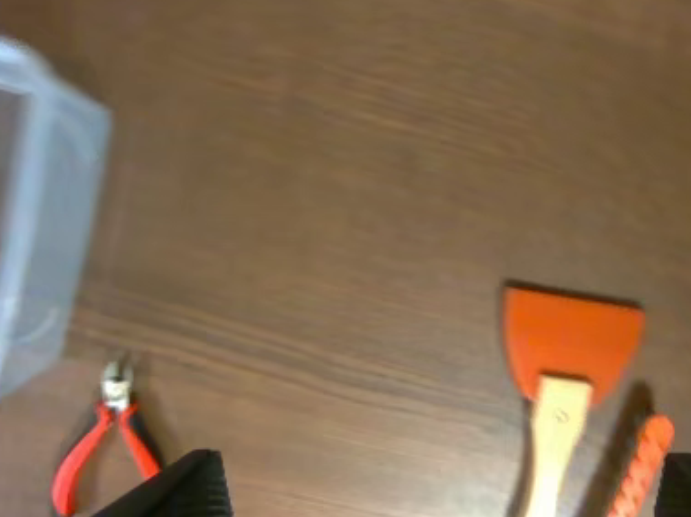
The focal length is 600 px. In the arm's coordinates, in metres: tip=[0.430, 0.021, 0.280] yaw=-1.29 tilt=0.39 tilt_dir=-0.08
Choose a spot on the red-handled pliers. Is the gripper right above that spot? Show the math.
Red-handled pliers: pixel (114, 408)
Where the gripper would land: (374, 286)
Error right in the picture ~ -0.160 m
Error up in the picture ~ -0.074 m
Picture right, in the arm's axes = (cos(yaw), sin(yaw)) = (cos(-1.29), sin(-1.29)) = (0.277, -0.961)
Picture up, in the arm's axes = (-sin(yaw), cos(yaw)) = (0.961, 0.277)
Move = error right * picture right + error up * picture up = -0.160 * (0.277, -0.961) + (-0.074) * (0.961, 0.277) = (-0.115, 0.133) m
New position = tip + move = (0.430, 0.021) + (-0.115, 0.133) = (0.315, 0.154) m
Length of the move = sqrt((-0.115)**2 + 0.133**2) = 0.176 m
Lined up (within 0.02 m)? 0.176 >= 0.02, so no
